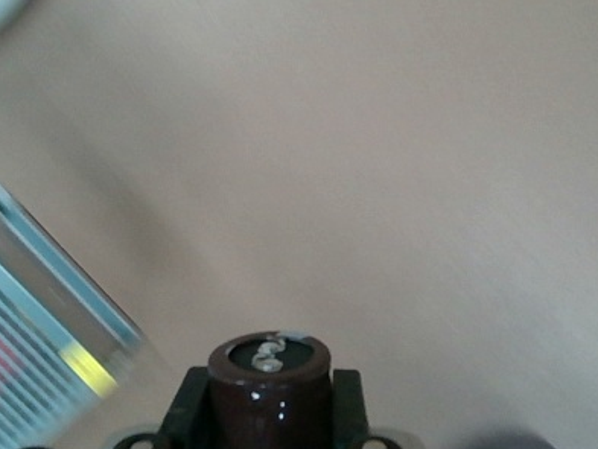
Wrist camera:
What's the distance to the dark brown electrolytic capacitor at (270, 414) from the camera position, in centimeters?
approx. 13.0 centimeters
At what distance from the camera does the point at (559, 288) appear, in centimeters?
approx. 29.2 centimeters
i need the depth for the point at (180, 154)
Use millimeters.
approx. 275 millimeters
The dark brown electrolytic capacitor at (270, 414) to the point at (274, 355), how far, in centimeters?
approx. 1.7 centimeters
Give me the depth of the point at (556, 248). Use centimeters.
approx. 28.8 centimeters
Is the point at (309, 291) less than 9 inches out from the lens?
no
